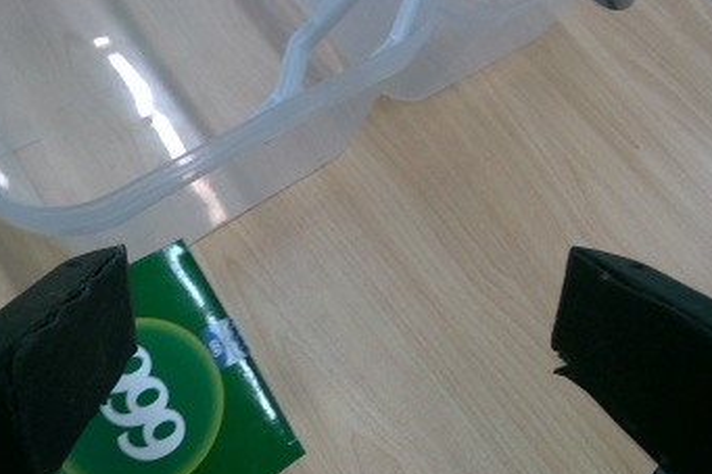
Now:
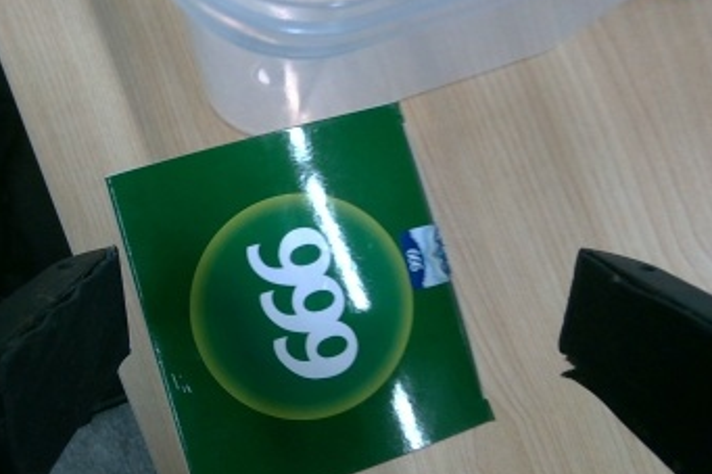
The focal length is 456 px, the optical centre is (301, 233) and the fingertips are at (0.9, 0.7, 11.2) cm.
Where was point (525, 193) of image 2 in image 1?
[350, 265]
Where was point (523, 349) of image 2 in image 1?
[383, 392]
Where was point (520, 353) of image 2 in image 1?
[382, 395]
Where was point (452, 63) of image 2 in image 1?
[266, 182]
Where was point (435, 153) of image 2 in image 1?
[270, 253]
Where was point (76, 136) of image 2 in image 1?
out of view
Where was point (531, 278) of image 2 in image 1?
[374, 331]
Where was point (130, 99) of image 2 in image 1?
[7, 271]
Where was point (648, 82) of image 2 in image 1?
[421, 160]
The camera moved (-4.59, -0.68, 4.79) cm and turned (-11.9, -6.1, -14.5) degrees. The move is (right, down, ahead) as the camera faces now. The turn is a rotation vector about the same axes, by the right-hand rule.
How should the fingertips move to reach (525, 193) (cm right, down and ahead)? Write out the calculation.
Same point in image 1: (350, 265)
Lens distortion: small
With the camera's turn undone = (350, 265) rotated by (11.9, 6.1, 14.5) degrees = (402, 188)
Parallax in x = 402 − 525 = -123 px
Pixels from centre = 402 − 301 = 101 px
Depth = (focal length × move right − pixels from centre × move ahead) / parallax = (456 × (-4.59) − 101 × 4.79) / (-123) = (-2093.04 − 483.79) / (-123) = -2576.83 / (-123) = 20.9 cm
Right of the camera = (x − centre x) × depth / focal length = (525 − 301) × 20.9 / 456 = 10.3 cm
Down from the camera = (y − centre y) × depth / focal length = (193 − 233) × 20.9 / 456 = -1.8 cm
Offset = (right, down, depth) − fingertips = (10.3, -1.8, 20.9) − (0.9, 0.7, 11.2) = (9.4, -2.5, 9.7) cm
Would the fingertips close on that exact spot? no
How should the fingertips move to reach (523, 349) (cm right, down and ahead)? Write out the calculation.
Same point in image 1: (383, 392)
Lens distortion: small
With the camera's turn undone = (383, 392) rotated by (11.9, 6.1, 14.5) degrees = (398, 315)
Parallax in x = 398 − 523 = -125 px
Pixels from centre = 398 − 301 = 97 px
Depth = (focal length × move right − pixels from centre × move ahead) / parallax = (456 × (-4.59) − 97 × 4.79) / (-125) = (-2093.04 − 464.63) / (-125) = -2557.67 / (-125) = 20.5 cm
Right of the camera = (x − centre x) × depth / focal length = (523 − 301) × 20.5 / 456 = 10.0 cm
Down from the camera = (y − centre y) × depth / focal length = (349 − 233) × 20.5 / 456 = 5.2 cm
Offset = (right, down, depth) − fingertips = (10.0, 5.2, 20.5) − (0.9, 0.7, 11.2) = (9.1, 4.5, 9.3) cm
Would the fingertips close on that exact spot? no
